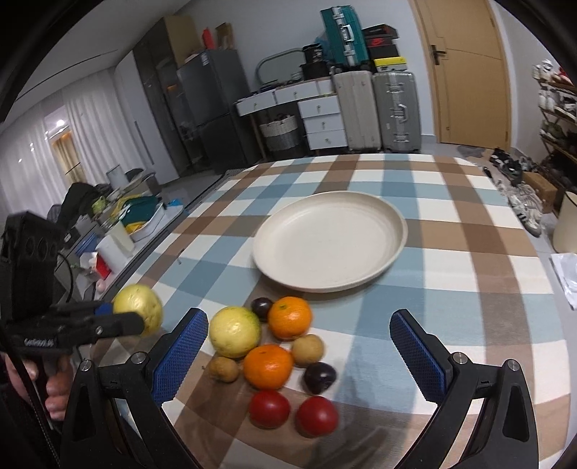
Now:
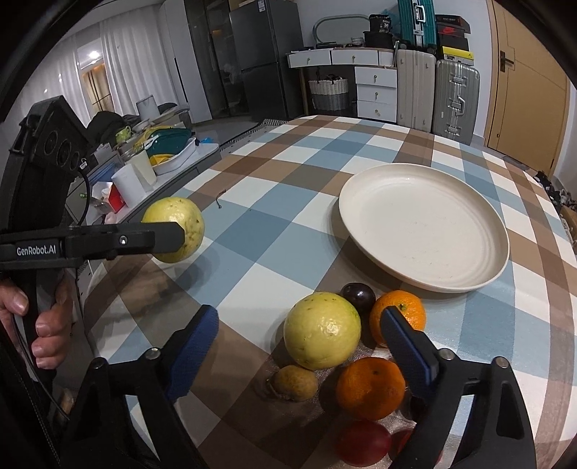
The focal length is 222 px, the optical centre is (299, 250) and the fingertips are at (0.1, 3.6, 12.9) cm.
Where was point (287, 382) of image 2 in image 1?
[213, 366]
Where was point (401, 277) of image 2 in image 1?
[300, 289]
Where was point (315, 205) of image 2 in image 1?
[245, 248]
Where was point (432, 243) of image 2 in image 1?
[332, 255]
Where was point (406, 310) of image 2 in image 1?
[286, 308]
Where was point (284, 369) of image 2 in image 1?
[212, 360]
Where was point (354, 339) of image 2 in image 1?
[249, 333]
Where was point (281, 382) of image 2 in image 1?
[209, 368]
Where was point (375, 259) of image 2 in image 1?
[278, 282]
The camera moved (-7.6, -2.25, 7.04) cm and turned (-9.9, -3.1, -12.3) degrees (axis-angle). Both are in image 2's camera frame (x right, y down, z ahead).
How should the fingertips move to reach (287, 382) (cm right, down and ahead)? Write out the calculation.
Match in image 1: (213, 366)
Lens distortion: significant, but it mostly cancels in the depth
With the camera's turn undone = (213, 366) rotated by (9.9, 3.1, 12.3) degrees = (215, 302)
Disparity in y = 302 − 382 = -80 px
Pixels from centre = 302 − 250 = 52 px
Depth = (focal length × move down − pixels from centre × move ahead) ÷ disparity = (222 × (-2.25) − 52 × 7.04) ÷ (-80) = (-499.5 − 366.08) ÷ (-80) = -865.58 ÷ (-80) = 10.8 cm
Right of the camera ≈ -0.6 cm
Down from the camera ≈ 7.4 cm
From the fingertips = (right, down, depth) − fingertips = (-0.6, 7.4, 10.8) − (0.1, 3.6, 12.9) = (-0.7, 3.8, -2.1) cm
Between the fingers? no
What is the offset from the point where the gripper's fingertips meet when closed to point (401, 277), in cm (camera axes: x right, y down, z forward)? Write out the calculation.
Match in image 1: (300, 289)
Lens distortion: too large to triangulate
Depth by eye ≈ 15.5 cm
Right of the camera ≈ 7.8 cm
Down from the camera ≈ 2.0 cm
From the fingertips = (right, down, depth) − fingertips = (7.8, 2.0, 15.5) − (0.1, 3.6, 12.9) = (7.7, -1.6, 2.6) cm
Between the fingers? no
